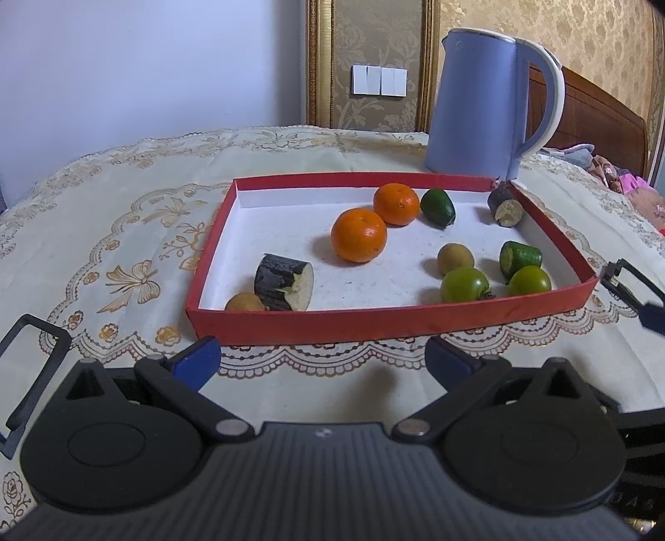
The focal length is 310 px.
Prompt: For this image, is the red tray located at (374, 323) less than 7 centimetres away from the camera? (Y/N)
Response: N

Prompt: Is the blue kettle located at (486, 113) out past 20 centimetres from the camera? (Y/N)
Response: Y

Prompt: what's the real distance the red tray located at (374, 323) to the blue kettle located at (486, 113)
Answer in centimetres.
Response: ~34.5 centimetres

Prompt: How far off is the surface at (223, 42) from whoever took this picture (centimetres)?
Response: ~83.5 centimetres

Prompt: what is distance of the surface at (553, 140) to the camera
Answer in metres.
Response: ~1.016 metres

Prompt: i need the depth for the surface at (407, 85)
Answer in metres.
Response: ~0.818 metres

